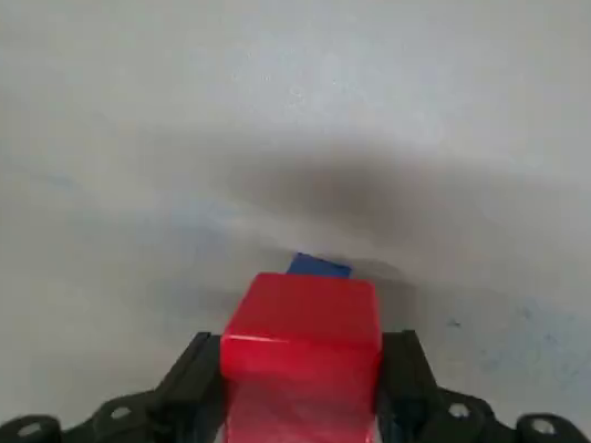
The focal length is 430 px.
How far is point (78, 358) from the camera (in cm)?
24.9
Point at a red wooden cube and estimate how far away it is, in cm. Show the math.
Position in the image: (300, 370)
Opposite edges: (219, 363), (376, 378)
Apparent span = √((376 - 219)² + (378 - 363)²) = 158 px
True span ≈ 4.4 cm
Depth = focal length · true span / apparent span = 430 · 4.4 / 158 = 12.0 cm
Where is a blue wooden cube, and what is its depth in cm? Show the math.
Position in the image: (319, 265)
Opposite edges: (290, 263), (350, 267)
Apparent span = √((350 - 290)² + (267 - 263)²) = 60 px
True span ≈ 3.2 cm
Depth = focal length · true span / apparent span = 430 · 3.2 / 60 = 22.9 cm
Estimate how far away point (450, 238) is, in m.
0.227
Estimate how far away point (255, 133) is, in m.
0.223
